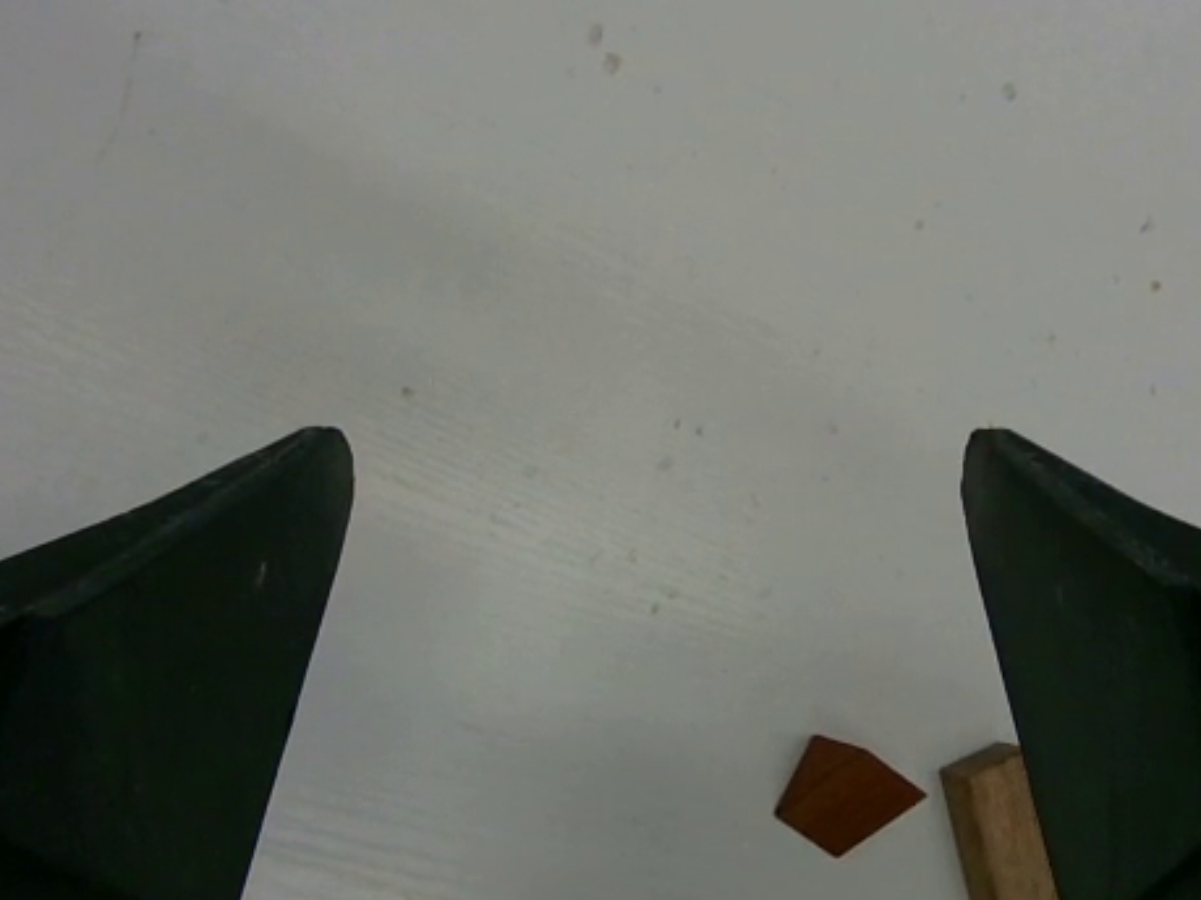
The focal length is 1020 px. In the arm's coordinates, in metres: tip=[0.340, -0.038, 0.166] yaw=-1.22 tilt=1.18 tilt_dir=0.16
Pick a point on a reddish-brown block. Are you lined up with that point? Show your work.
Reddish-brown block: pixel (838, 796)
Spot straight below the gripper: (421, 570)
Error right in the picture ≈ 0.137 m
Error up in the picture ≈ -0.067 m
Picture right, in the arm's axes = (cos(yaw), sin(yaw)) = (cos(-1.22), sin(-1.22)) = (0.344, -0.939)
Picture up, in the arm's axes = (-sin(yaw), cos(yaw)) = (0.939, 0.344)
Move = error right × picture right + error up × picture up = 0.137 × (0.344, -0.939) + (-0.067) × (0.939, 0.344) = (-0.016, -0.152) m
Target = tip + move = (0.340, -0.038) + (-0.016, -0.152) = (0.324, -0.190) m
Distance to move = √((-0.016)² + (-0.152)²) = 0.153 m
Lined up (within 0.02 m)? 0.153 ≥ 0.02, so no
